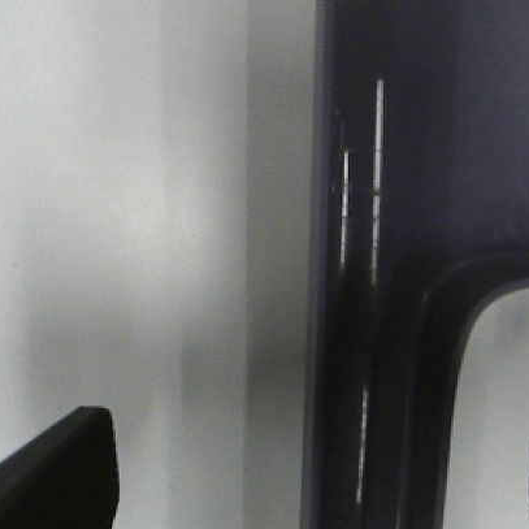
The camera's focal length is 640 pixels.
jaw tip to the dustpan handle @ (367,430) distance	1.6 inches
